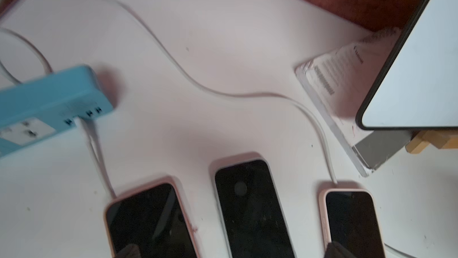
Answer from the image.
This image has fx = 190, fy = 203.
Estimate how much forward motion is left before the fingertips come level with the blue power strip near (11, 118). Answer in inches. A rough figure will do. Answer in JSON. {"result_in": 4}
Quick one: lateral offset from the jaws to the blue power strip in inches? A rough figure will do. Answer in JSON. Positive means left. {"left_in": 8}
Please tell me if, in the camera image, the end effector must shift up or down to be aimed at the blue power strip. Answer in JSON. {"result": "up"}
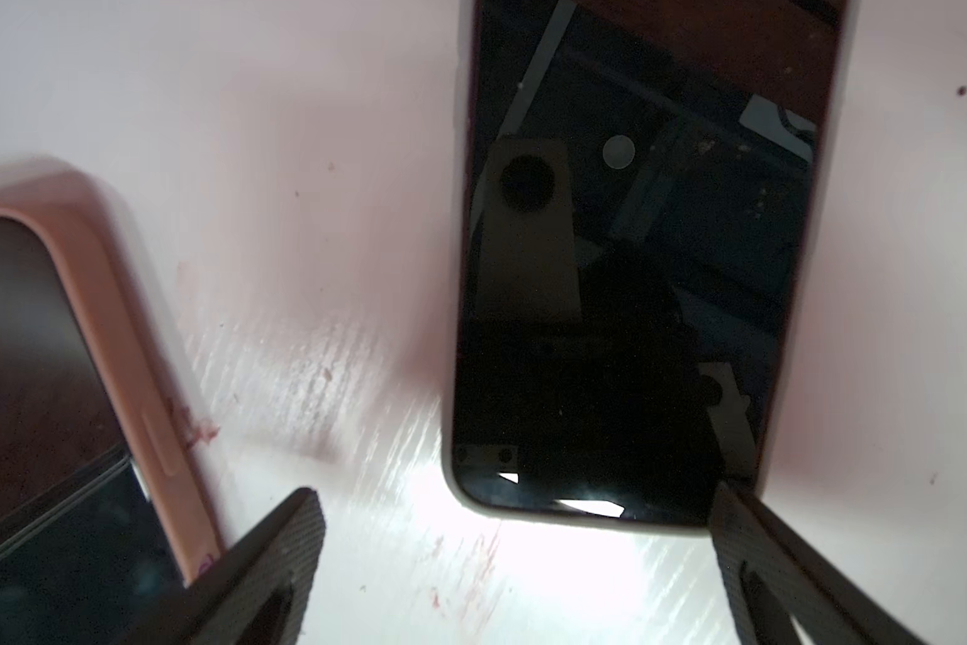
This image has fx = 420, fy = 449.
Quick one: lateral offset from the jaws to the phone near (657, 24) in inches? A rough figure will do. Answer in JSON. Positive means left. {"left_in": -1}
Please tell me if, in the camera image, the end effector must shift up or down to be aimed at the phone near (657, 24). Answer in JSON. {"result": "up"}
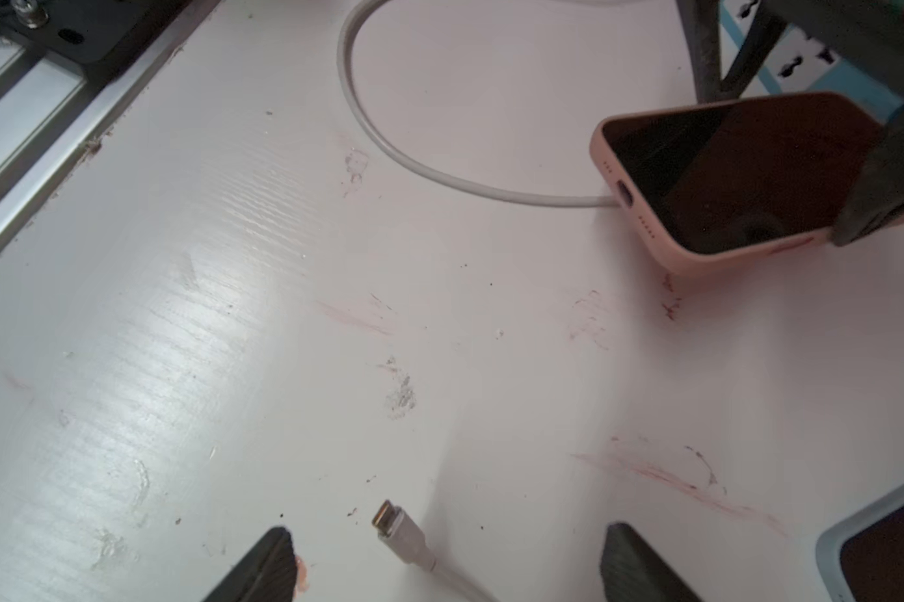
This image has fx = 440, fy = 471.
Quick one: lateral offset from the jaws to the pink phone near (730, 178) in inches? A rough figure will do. Answer in JSON. Positive means left. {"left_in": -5}
Please tell me if, in the camera image, the end effector must shift up or down to be aimed at the pink-cased phone near (682, 262). Answer in JSON. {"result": "up"}
